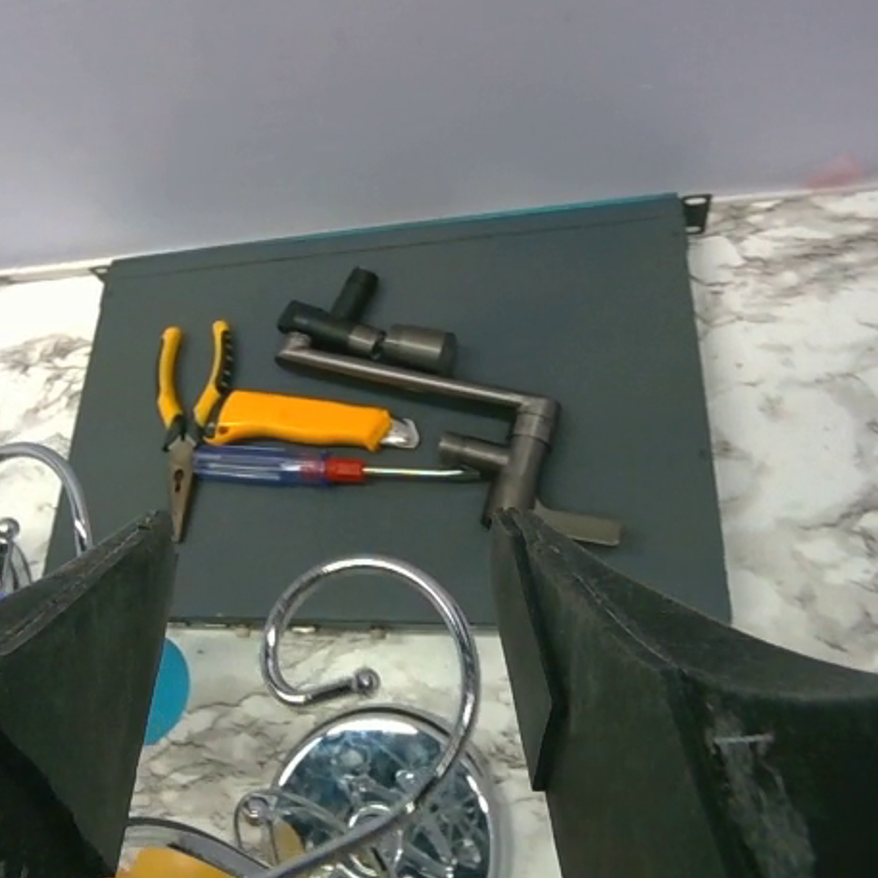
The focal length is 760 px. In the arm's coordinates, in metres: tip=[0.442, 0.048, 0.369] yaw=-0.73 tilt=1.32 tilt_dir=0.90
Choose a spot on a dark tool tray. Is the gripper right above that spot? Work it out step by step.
Dark tool tray: pixel (565, 302)
Where the gripper would land: (509, 699)
Offset right in the picture ≈ 0.064 m
Offset up in the picture ≈ 0.241 m
Picture right, in the arm's axes = (cos(yaw), sin(yaw)) = (cos(-0.73), sin(-0.73)) = (0.745, -0.667)
Picture up, in the arm's axes = (-sin(yaw), cos(yaw)) = (0.667, 0.745)
Move = offset right × picture right + offset up × picture up = 0.064 × (0.745, -0.667) + 0.241 × (0.667, 0.745) = (0.208, 0.137) m
Goal = tip + move = (0.442, 0.048) + (0.208, 0.137) = (0.650, 0.185) m
Distance to move = √(0.208² + 0.137²) = 0.249 m
Lined up (within 0.02 m)? 0.249 ≥ 0.02, so no
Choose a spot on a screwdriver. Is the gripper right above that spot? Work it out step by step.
Screwdriver: pixel (237, 462)
Where the gripper would land: (509, 699)
Offset right in the picture ≈ -0.159 m
Offset up in the picture ≈ 0.149 m
Picture right, in the arm's axes = (cos(yaw), sin(yaw)) = (cos(-0.73), sin(-0.73)) = (0.745, -0.667)
Picture up, in the arm's axes = (-sin(yaw), cos(yaw)) = (0.667, 0.745)
Move = offset right × picture right + offset up × picture up = -0.159 × (0.745, -0.667) + 0.149 × (0.667, 0.745) = (-0.019, 0.217) m
Goal = tip + move = (0.442, 0.048) + (-0.019, 0.217) = (0.423, 0.265) m
Distance to move = √((-0.019)² + 0.217²) = 0.218 m
Lined up (within 0.02 m)? 0.218 ≥ 0.02, so no
